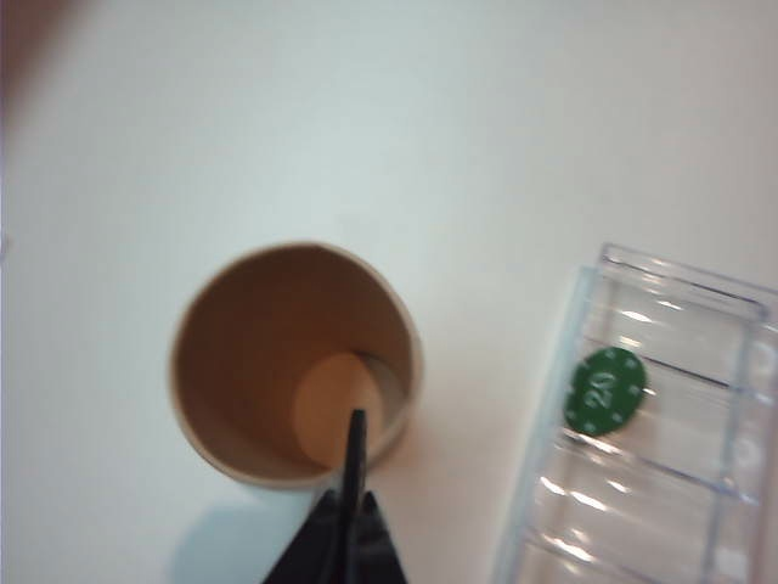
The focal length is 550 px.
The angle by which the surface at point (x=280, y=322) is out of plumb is 8 deg.
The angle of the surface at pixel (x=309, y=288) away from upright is 13 deg.
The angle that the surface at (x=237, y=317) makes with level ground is 66 deg.
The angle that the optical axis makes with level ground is 67 deg.
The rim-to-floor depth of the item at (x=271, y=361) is 8.8 cm.
